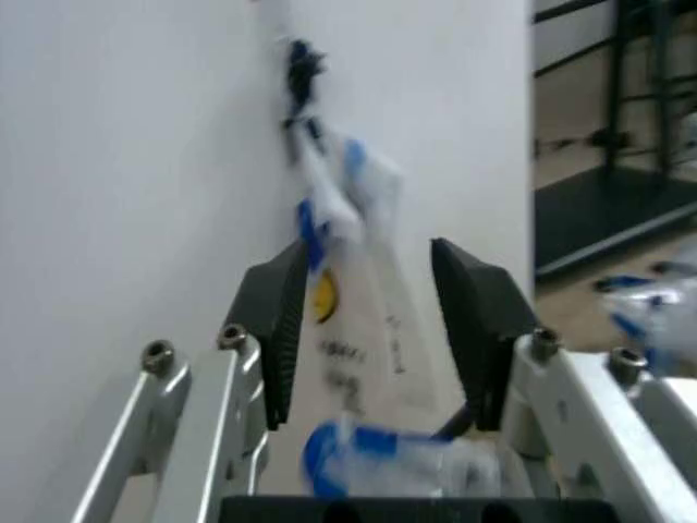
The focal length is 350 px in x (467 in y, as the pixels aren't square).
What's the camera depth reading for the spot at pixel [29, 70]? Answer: 0.31 metres.
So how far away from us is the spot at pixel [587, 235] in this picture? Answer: 1.07 metres.
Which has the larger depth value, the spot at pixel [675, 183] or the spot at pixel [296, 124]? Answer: The spot at pixel [675, 183].
